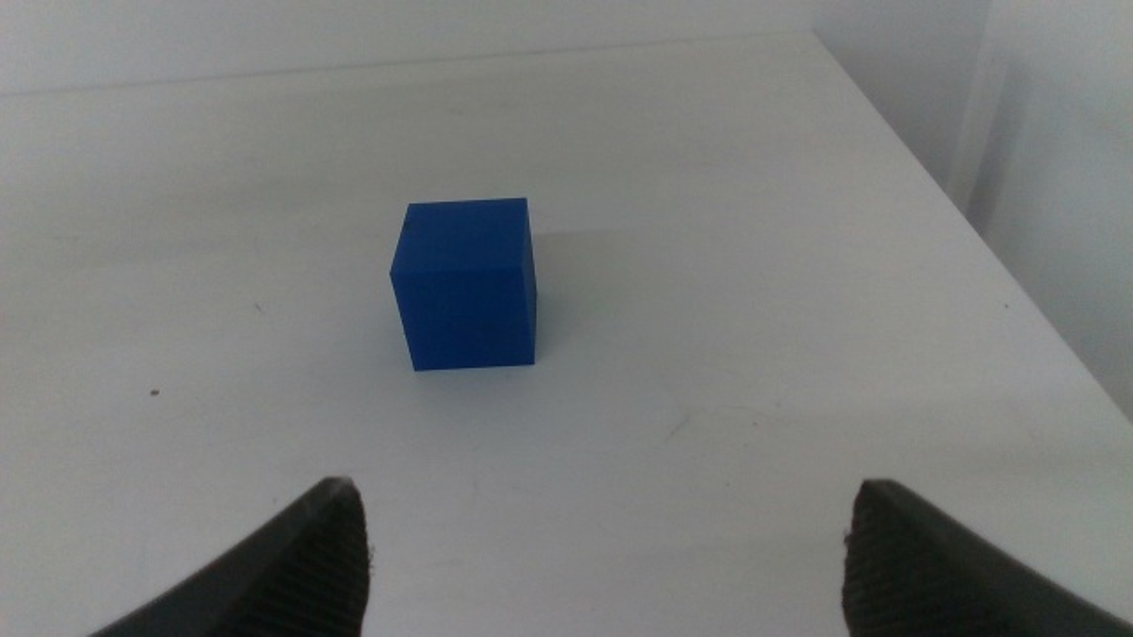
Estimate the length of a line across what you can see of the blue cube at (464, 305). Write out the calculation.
Physical size: about 6.9 cm
Endpoints: (458, 203), (468, 367)
Size in pixels = sqrt((468 - 458)^2 + (367 - 203)^2) = 164 px
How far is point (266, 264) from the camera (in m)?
0.406
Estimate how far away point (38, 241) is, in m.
0.437
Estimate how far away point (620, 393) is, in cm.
31.7
